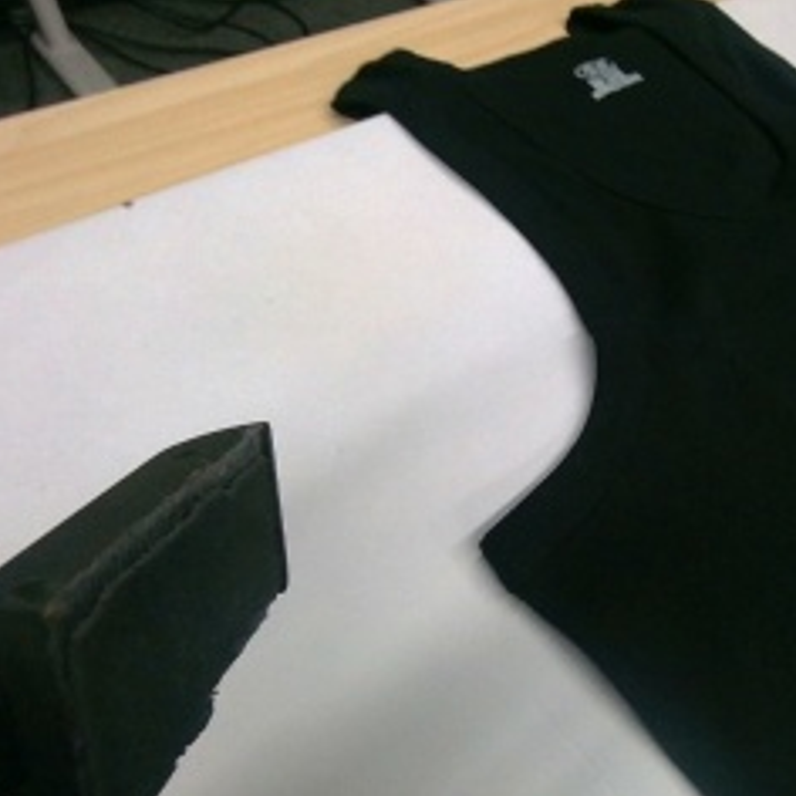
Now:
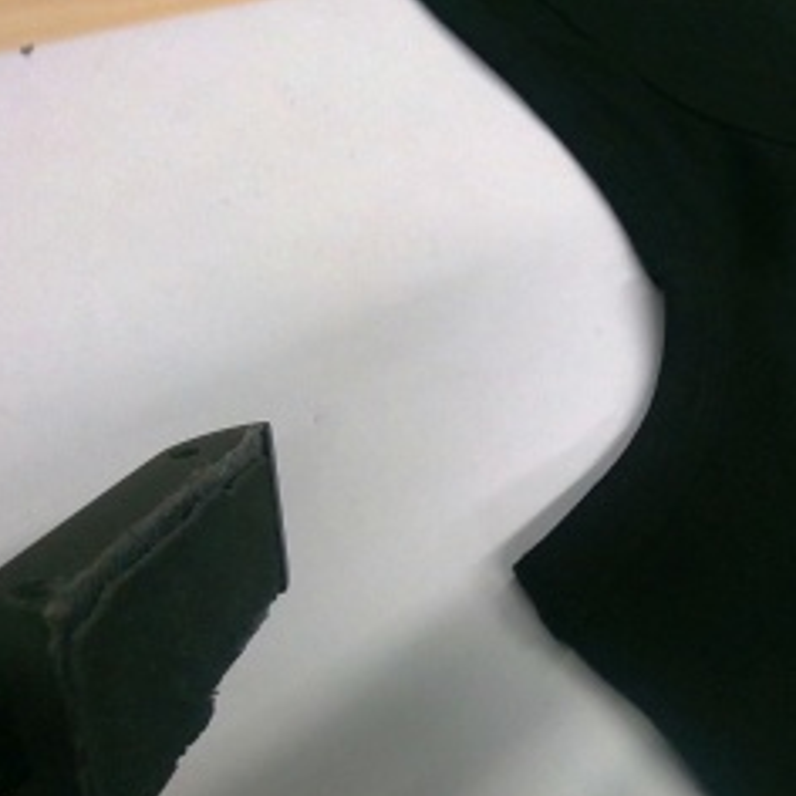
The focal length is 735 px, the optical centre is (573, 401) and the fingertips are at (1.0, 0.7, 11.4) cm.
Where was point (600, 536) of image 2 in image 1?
[544, 519]
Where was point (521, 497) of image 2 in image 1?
[487, 497]
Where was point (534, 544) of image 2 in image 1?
[495, 524]
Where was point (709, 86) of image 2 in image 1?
[641, 176]
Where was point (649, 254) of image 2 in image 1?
[586, 314]
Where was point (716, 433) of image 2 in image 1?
[634, 442]
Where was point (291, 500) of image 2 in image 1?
[293, 508]
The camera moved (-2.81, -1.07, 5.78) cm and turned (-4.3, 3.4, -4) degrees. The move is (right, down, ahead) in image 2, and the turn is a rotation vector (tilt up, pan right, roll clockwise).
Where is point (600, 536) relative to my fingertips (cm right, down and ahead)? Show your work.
Same point in image 1: (544, 519)
Lens distortion: small
Corrected for the turn = (544, 519) rotated by (4.3, -3.4, 4) degrees = (494, 460)
Disparity in x = 494 - 600 = -106 px
Pixels from centre = 494 - 573 = -79 px
Depth = (focal length * move right - pixels from centre * move ahead) / disparity = (735 * (-2.81) - (-79) * 5.78) / (-106) = (-2065.35 - (-456.62)) / (-106) = -1608.73 / (-106) = 15.2 cm
Right of the camera = (x - centre x) * depth / focal length = (600 - 573) * 15.2 / 735 = 0.6 cm
Down from the camera = (y - centre y) * depth / focal length = (536 - 401) * 15.2 / 735 = 2.8 cm
Offset = (right, down, depth) - fingertips = (0.6, 2.8, 15.2) - (1.0, 0.7, 11.4) = (-0.4, 2.1, 3.8) cm
Would closing now pinch that exact spot? no
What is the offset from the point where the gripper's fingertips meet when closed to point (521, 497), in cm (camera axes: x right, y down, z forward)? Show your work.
Same point in image 1: (487, 497)
Lens distortion: small
Corrected for the turn = (487, 497) rotated by (4.3, -3.4, 4) degrees = (439, 434)
Disparity in x = 439 - 521 = -82 px
Pixels from centre = 439 - 573 = -134 px
Depth = (focal length * move right - pixels from centre * move ahead) / disparity = (735 * (-2.81) - (-134) * 5.78) / (-82) = (-2065.35 - (-774.52)) / (-82) = -1290.83 / (-82) = 15.7 cm
Right of the camera = (x - centre x) * depth / focal length = (521 - 573) * 15.7 / 735 = -1.1 cm
Down from the camera = (y - centre y) * depth / focal length = (497 - 401) * 15.7 / 735 = 2.1 cm
Offset = (right, down, depth) - fingertips = (-1.1, 2.1, 15.7) - (1.0, 0.7, 11.4) = (-2.1, 1.4, 4.3) cm
Would closing now pinch that exact spot? no
